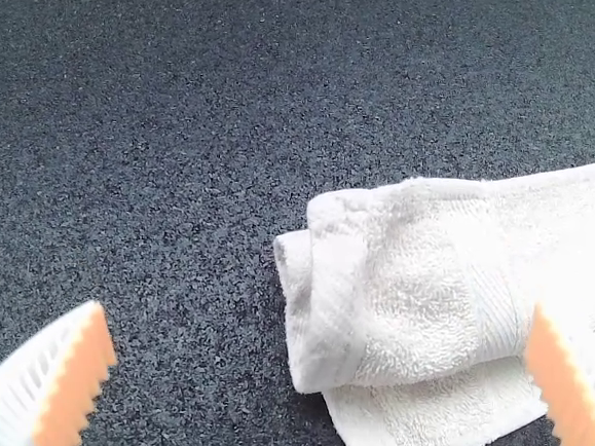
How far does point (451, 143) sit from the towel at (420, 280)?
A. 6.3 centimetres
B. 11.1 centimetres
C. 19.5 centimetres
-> B
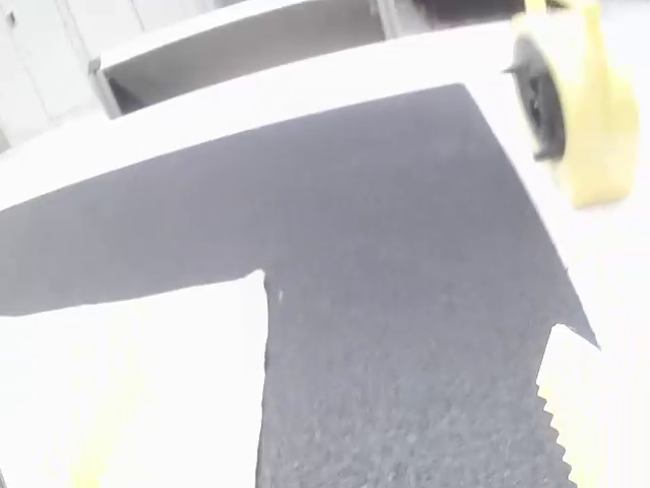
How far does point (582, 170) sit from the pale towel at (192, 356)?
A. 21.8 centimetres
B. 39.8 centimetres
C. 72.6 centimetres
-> B
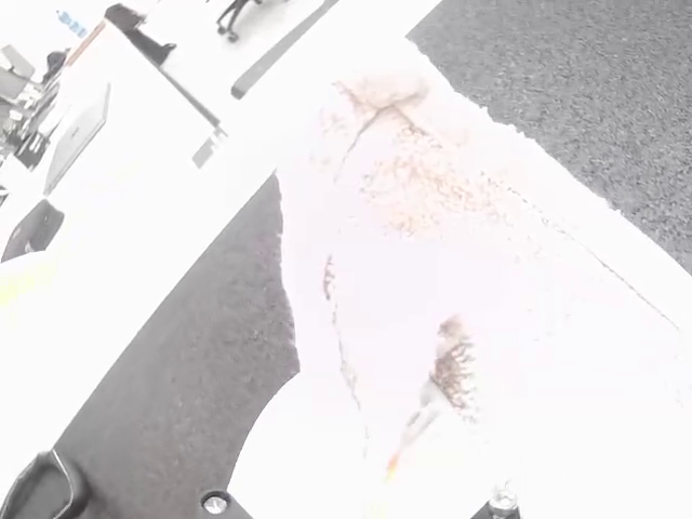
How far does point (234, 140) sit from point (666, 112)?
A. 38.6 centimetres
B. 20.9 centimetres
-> A
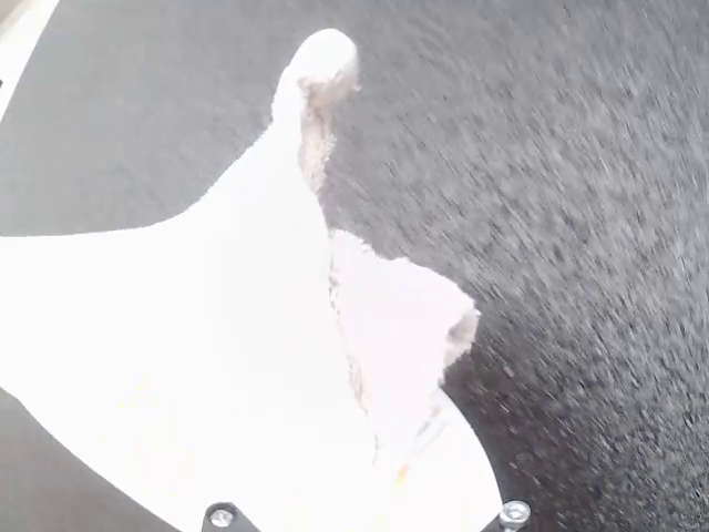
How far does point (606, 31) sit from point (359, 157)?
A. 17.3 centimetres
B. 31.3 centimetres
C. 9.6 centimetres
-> C
